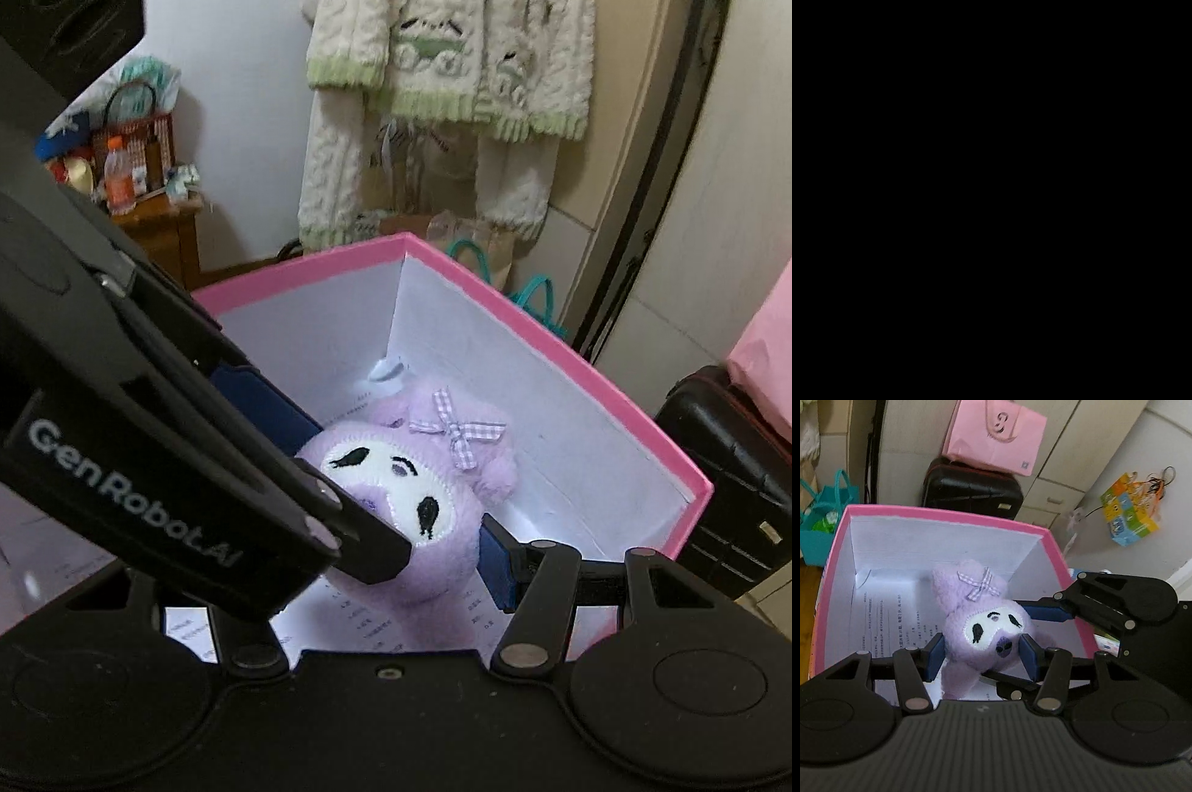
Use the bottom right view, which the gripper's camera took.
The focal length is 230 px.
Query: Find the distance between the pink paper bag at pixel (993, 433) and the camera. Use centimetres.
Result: 60.7
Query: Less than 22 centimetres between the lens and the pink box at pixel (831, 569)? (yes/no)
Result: Yes.
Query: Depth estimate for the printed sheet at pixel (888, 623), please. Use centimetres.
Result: 22.1
